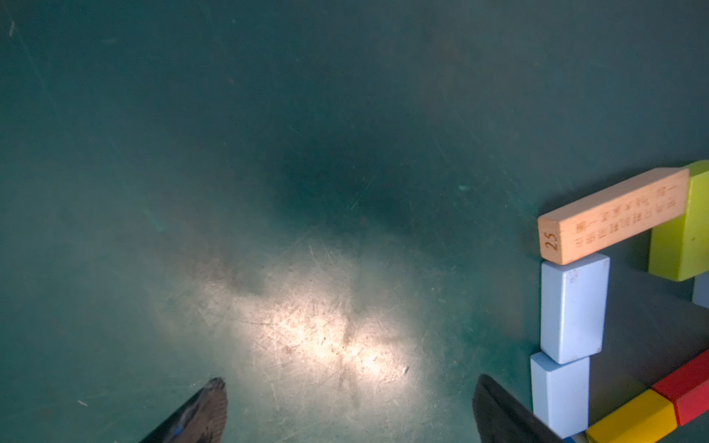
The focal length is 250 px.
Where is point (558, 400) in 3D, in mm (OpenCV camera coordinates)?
(133, 103, 159)

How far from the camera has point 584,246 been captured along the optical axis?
13.2 centimetres

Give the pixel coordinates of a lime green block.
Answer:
(682, 229)

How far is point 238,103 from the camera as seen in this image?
0.342 ft

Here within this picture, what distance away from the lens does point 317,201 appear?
119 millimetres

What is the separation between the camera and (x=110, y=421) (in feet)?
0.440

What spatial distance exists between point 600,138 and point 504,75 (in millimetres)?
66

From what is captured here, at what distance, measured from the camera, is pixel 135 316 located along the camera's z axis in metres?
0.121

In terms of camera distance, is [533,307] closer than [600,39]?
No

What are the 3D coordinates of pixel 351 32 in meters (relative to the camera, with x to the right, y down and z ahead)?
(0.000, -0.077, 0.103)

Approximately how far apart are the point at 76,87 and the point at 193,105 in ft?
0.137

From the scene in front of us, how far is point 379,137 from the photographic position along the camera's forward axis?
0.377 feet

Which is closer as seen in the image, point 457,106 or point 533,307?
point 457,106

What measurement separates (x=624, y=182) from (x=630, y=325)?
0.100 meters

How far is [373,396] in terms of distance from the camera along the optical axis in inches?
6.04

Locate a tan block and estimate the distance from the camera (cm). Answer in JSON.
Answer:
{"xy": [613, 215], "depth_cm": 12.9}

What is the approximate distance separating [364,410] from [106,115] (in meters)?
0.192

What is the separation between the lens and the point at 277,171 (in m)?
0.113
